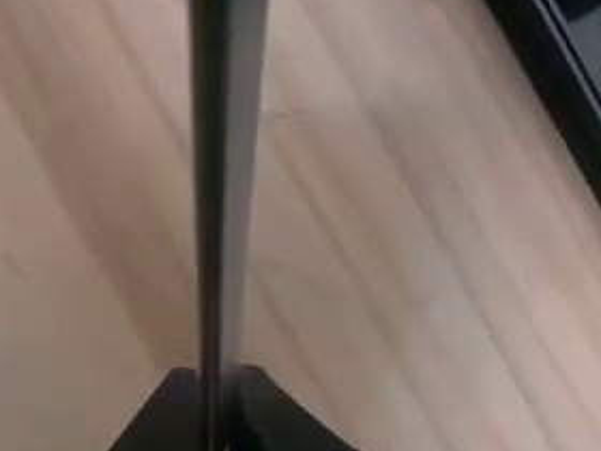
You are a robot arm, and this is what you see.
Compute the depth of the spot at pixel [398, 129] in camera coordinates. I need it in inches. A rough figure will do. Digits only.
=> 11
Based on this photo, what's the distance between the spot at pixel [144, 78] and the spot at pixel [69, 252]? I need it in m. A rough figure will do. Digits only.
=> 0.06
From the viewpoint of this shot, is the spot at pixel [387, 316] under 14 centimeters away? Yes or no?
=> no
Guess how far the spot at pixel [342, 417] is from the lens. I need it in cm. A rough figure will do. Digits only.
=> 22
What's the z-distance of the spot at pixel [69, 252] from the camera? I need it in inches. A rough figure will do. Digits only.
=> 7
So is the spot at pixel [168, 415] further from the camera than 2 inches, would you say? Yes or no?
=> yes
